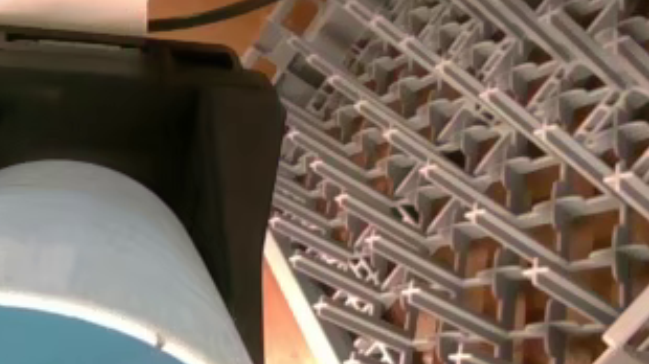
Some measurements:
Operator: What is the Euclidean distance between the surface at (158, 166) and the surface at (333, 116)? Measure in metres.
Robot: 0.492 metres
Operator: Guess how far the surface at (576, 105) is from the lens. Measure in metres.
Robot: 0.444 metres
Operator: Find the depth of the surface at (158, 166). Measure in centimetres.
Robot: 15.8 centimetres
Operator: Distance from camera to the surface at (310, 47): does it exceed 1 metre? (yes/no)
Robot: no
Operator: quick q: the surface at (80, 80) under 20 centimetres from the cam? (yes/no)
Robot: yes
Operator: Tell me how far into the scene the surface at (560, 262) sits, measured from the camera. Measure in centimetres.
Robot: 39.2 centimetres
